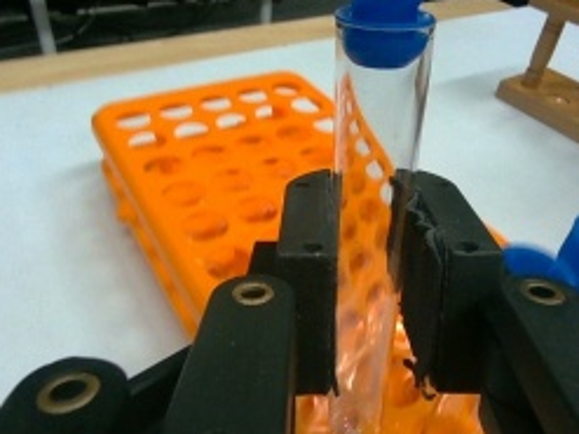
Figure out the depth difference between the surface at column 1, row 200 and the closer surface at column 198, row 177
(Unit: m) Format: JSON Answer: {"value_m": 0.052}
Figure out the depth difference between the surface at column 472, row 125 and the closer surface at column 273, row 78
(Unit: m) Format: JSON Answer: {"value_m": 0.073}
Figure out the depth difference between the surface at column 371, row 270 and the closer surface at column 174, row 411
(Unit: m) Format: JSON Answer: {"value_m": 0.031}
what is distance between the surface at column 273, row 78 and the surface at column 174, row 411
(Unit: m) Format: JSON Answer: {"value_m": 0.270}
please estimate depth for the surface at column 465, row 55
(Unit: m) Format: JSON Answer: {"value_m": 0.480}
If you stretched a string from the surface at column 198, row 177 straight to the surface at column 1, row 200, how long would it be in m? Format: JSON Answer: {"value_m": 0.124}
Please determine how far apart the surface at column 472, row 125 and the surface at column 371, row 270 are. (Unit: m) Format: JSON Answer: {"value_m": 0.328}
